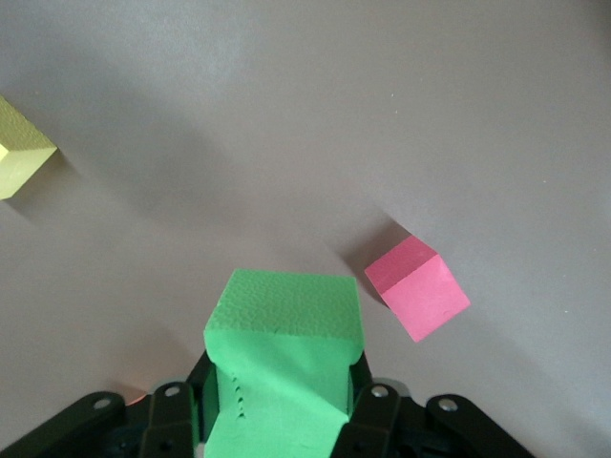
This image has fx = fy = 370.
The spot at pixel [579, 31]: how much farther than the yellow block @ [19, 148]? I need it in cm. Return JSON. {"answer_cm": 5.8}
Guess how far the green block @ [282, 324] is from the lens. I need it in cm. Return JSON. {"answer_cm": 13.5}
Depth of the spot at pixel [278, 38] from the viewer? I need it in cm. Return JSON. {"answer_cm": 30.2}
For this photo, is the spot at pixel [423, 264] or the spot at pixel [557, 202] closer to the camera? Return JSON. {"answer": "spot at pixel [423, 264]"}
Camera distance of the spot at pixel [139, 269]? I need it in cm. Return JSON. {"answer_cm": 34.2}
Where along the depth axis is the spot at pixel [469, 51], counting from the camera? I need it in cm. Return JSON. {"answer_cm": 31.9}
